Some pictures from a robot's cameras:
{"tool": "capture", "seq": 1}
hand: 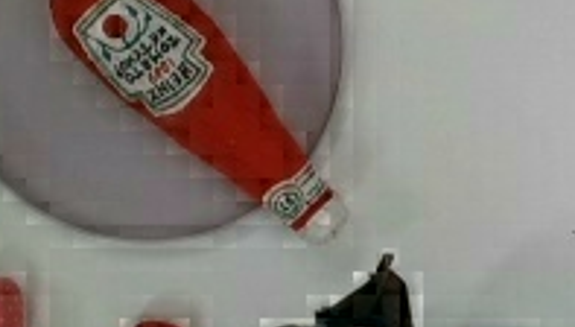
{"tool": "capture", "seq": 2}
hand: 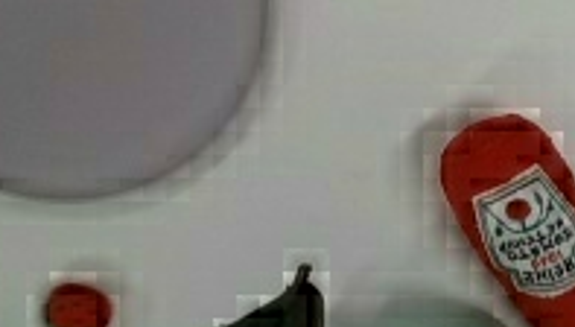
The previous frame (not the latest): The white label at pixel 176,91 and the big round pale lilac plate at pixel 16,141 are eleven centimetres apart.
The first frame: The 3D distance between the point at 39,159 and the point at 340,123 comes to nineteen centimetres.
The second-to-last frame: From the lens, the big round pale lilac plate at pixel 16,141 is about fifty-six centimetres away.
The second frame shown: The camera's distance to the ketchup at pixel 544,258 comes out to forty-eight centimetres.
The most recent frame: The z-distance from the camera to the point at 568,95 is fifty-three centimetres.
